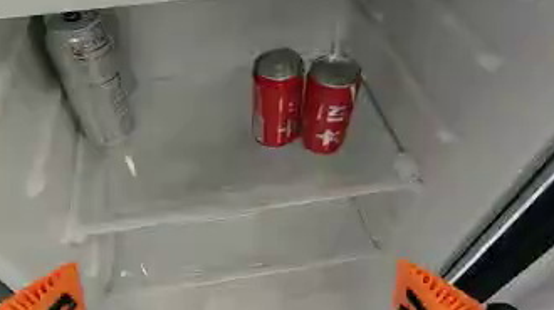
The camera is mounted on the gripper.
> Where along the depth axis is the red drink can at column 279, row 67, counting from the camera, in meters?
Roughly 0.420 m
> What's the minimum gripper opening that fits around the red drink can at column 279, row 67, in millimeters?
Roughly 51 mm
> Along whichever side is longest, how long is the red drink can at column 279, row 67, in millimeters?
Roughly 107 mm
